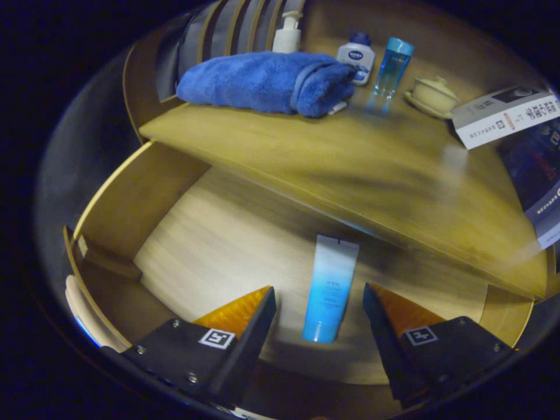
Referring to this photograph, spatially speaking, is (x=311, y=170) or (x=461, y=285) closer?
(x=311, y=170)

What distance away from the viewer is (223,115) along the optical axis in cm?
15.1

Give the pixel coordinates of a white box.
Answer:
[506,116]

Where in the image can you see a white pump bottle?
(287,34)

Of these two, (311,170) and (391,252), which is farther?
(391,252)

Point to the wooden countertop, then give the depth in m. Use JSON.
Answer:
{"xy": [352, 169], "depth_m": 0.106}

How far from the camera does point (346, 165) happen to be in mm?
108

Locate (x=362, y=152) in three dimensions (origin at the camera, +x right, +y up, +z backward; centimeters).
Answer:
(5.4, 4.6, -11.7)

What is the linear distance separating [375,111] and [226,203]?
21.6 centimetres

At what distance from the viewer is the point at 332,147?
0.389 ft

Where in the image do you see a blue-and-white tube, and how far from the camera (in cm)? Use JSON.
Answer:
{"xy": [329, 287], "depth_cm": 15.4}

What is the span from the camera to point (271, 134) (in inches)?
5.05

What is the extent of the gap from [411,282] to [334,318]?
0.319ft

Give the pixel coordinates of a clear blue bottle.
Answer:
[391,67]

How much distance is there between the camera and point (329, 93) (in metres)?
0.13

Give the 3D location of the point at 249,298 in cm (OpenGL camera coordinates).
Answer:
(-2.5, -7.1, -12.1)

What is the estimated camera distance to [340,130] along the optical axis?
0.438 ft

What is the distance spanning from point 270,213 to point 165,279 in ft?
0.52

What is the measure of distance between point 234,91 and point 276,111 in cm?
4.4

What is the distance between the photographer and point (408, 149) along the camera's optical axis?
123mm

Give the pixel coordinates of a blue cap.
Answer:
(360,38)

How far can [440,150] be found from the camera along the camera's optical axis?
5.04 inches

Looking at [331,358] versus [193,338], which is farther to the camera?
[331,358]
